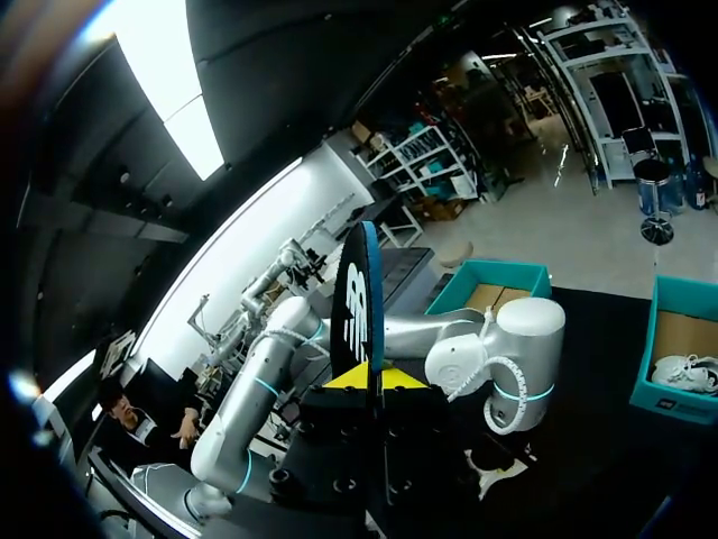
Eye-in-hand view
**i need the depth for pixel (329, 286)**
209.5cm

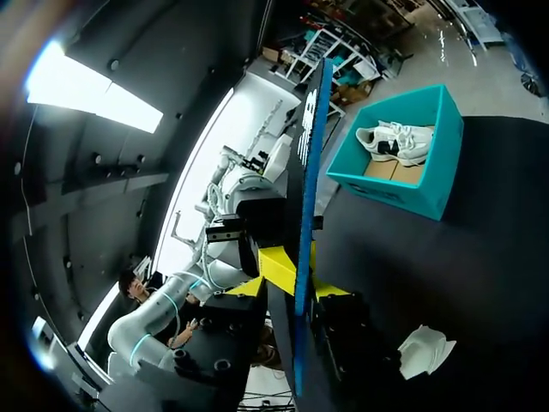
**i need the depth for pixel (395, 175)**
47.0cm

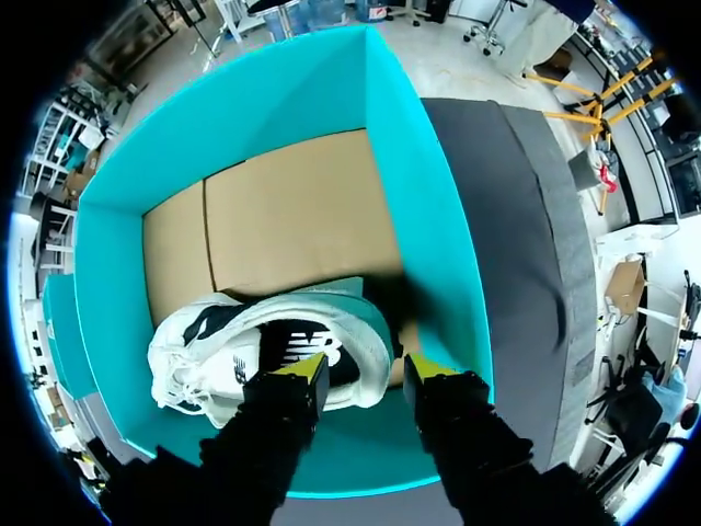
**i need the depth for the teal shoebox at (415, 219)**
14.7cm

